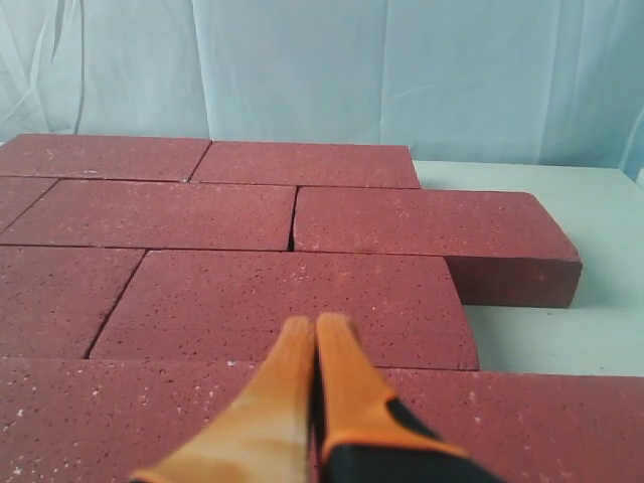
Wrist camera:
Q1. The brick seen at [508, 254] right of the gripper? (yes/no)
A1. yes

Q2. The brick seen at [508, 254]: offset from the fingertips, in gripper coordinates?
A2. right: 15.5 centimetres, down: 9.5 centimetres, forward: 26.5 centimetres

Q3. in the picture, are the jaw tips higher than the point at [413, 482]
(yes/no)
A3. yes

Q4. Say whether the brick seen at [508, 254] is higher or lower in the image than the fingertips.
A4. higher

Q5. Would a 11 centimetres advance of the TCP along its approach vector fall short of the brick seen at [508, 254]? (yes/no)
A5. yes

